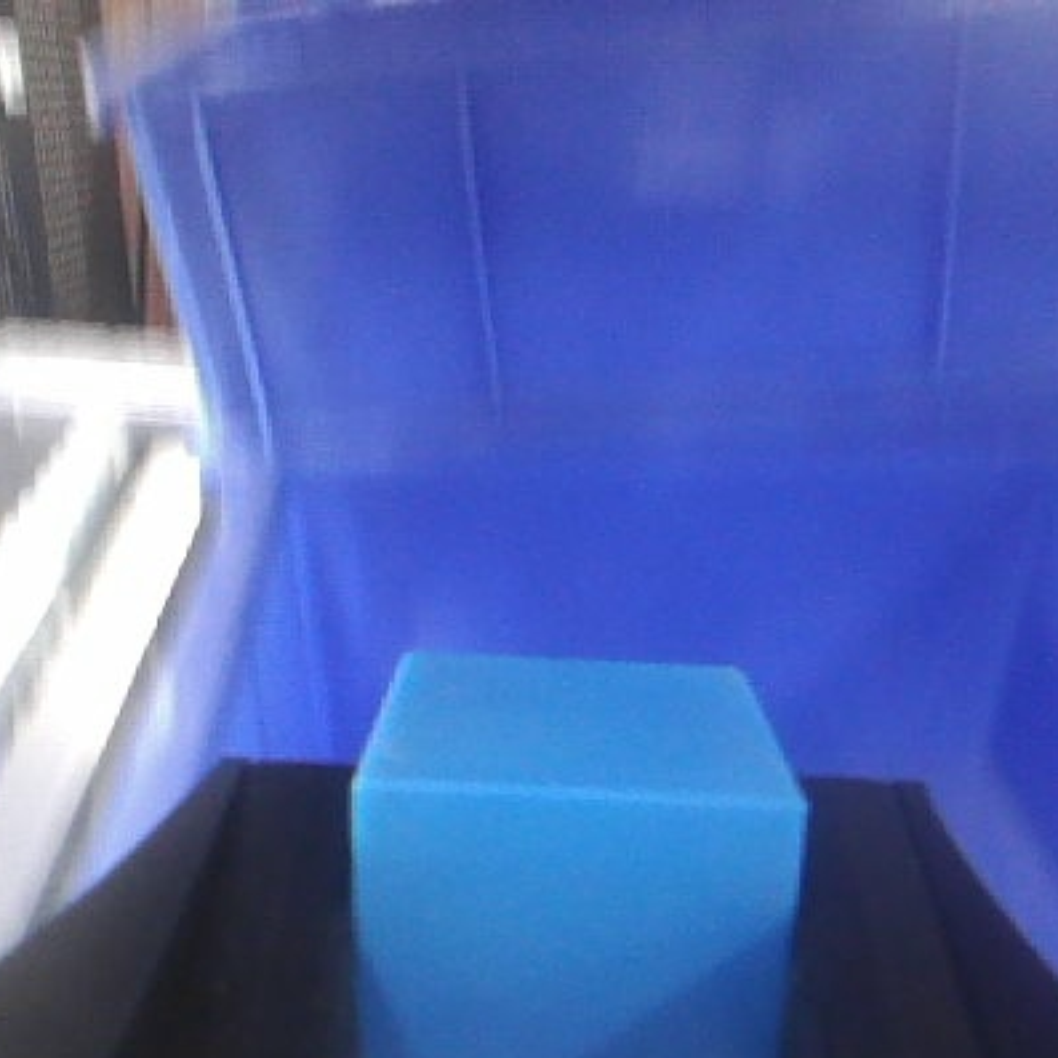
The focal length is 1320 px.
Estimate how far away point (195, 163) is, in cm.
50.8
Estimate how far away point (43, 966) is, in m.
0.082
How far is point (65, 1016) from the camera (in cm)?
7.6
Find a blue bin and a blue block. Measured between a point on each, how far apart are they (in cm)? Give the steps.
Blue bin: pixel (766, 339), depth ≈ 55.1 cm
Blue block: pixel (582, 827), depth ≈ 10.0 cm
Difference in the image plane ≈ 15.1 cm
Depth difference = 55.1 - 10.0 = 45.1 cm
Distance = √(difference in the image plane² + depth difference²) = √(15.1² + 45.1²) = 47.6 cm
